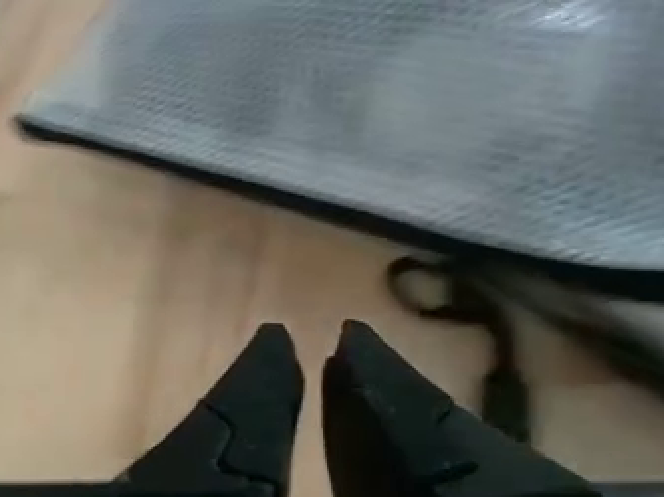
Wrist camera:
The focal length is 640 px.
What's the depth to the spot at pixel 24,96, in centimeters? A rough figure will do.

About 28 cm from the camera.

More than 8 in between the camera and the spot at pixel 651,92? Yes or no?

no

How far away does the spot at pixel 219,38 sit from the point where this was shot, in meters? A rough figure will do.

The camera is 0.18 m from the spot at pixel 219,38.

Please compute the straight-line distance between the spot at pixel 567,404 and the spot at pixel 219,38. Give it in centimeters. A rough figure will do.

Around 13 cm, point to point.

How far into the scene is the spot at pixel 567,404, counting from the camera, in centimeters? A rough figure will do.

Roughly 15 cm.

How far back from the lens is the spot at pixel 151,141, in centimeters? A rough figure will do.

That's 18 cm.

